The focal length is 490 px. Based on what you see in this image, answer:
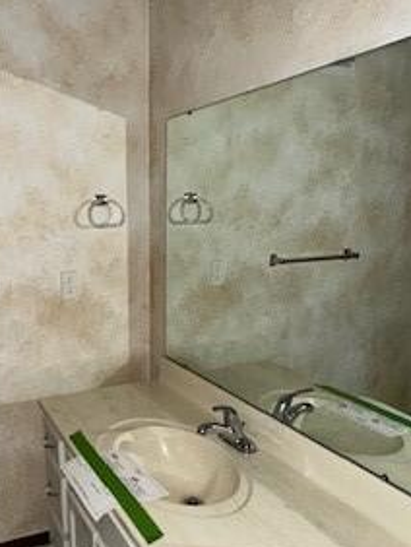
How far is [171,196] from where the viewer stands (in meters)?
2.09

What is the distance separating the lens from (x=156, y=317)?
7.35 feet

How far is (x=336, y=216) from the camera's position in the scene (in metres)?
1.52

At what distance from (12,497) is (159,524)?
1205mm

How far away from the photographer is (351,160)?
1482 mm

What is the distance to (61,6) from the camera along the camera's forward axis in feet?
6.36

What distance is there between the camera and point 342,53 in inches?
53.4

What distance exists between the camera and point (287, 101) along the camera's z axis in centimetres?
158

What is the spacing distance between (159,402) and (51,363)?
1.67ft

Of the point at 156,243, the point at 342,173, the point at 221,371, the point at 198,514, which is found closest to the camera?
the point at 198,514

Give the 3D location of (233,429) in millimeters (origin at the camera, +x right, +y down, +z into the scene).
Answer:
(80, 516, 1593)

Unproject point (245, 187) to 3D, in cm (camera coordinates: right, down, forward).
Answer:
(11, -28, 183)

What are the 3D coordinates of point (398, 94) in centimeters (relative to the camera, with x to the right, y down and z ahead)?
(41, -39, 130)

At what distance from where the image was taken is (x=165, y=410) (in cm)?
187

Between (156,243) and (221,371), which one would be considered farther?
(156,243)

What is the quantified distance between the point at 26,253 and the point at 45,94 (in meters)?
0.61

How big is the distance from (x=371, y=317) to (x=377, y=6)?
0.72 meters

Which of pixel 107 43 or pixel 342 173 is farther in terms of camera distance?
pixel 107 43

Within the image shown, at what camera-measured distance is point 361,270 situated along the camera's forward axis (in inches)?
57.4

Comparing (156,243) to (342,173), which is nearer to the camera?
(342,173)

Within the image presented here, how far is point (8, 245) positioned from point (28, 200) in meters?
0.19

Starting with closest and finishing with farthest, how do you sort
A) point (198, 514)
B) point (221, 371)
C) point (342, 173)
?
point (198, 514), point (342, 173), point (221, 371)

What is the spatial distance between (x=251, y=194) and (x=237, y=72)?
380 millimetres
